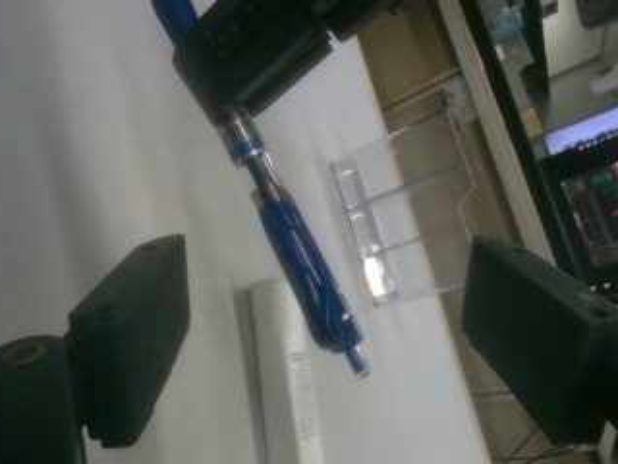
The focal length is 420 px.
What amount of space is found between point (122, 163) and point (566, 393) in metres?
0.168

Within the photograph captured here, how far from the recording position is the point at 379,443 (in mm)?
279

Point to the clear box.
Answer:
(418,223)

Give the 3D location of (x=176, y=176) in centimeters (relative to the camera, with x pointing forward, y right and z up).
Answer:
(19.8, -6.4, 2.6)

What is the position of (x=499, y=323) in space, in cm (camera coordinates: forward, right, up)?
(8.8, 3.9, -1.9)

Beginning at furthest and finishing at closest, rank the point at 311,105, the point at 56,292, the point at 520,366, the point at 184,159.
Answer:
the point at 311,105 → the point at 184,159 → the point at 56,292 → the point at 520,366

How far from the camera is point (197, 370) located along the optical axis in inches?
6.82

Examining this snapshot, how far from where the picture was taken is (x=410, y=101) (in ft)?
5.677

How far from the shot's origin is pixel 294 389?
18.9 cm

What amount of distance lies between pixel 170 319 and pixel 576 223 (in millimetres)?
1962

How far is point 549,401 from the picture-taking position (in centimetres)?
7.5

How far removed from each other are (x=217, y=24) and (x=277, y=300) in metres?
0.125

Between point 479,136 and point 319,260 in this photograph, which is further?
point 479,136

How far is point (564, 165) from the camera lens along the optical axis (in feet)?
5.697

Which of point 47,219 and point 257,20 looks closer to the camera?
point 257,20

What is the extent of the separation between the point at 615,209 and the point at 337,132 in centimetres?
169.6

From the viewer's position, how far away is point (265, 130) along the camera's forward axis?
0.283m

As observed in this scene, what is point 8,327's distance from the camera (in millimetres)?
119
